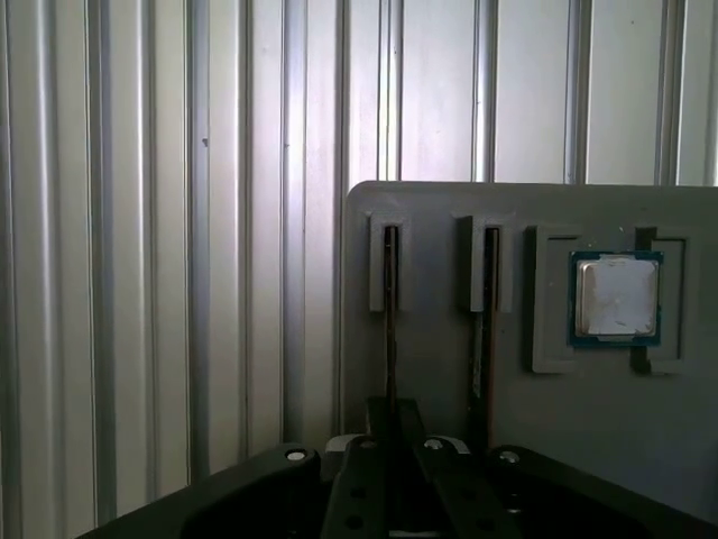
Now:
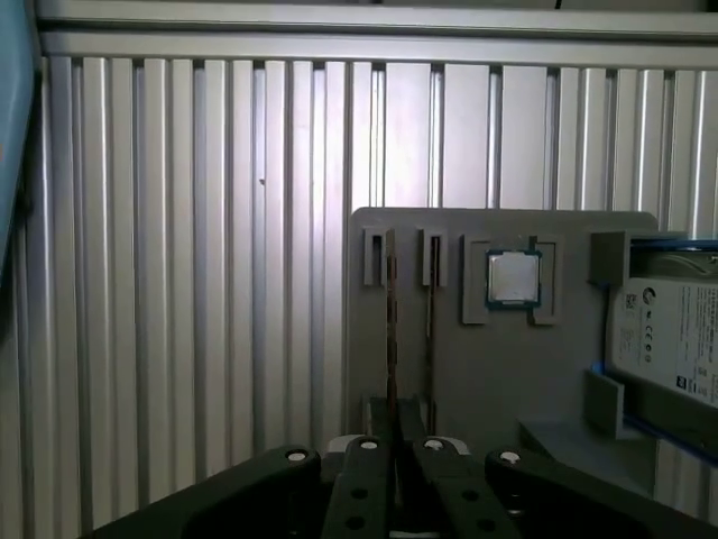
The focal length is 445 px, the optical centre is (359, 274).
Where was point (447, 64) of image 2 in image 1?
out of view
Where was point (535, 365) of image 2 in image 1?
[644, 436]
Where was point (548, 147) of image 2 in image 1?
[660, 88]
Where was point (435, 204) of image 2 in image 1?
[483, 176]
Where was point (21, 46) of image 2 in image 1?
out of view
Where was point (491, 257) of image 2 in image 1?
[581, 264]
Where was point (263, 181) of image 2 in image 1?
[206, 140]
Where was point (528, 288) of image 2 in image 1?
[641, 313]
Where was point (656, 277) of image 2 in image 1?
out of view
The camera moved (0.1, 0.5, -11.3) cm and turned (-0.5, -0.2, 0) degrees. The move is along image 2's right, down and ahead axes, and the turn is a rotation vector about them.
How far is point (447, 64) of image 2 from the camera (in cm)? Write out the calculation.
In image 1: out of view, so can't triangulate
Depth: about 29.3 cm
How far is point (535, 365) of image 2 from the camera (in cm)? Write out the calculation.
In image 1: (644, 436)
Lens distortion: small
Corrected for the turn = (644, 436) rotated by (0.5, 0.2, 0) degrees = (645, 432)
Disparity in x = 645 - 535 = 110 px
Pixels from centre = 645 - 359 = 286 px
Depth = (focal length * move right - pixels from centre * move ahead) / disparity = (445 * 0.1 - 286 * (-11.3)) / 110 = (44.5 - (-3231.8)) / 110 = 3276.3 / 110 = 29.8 cm
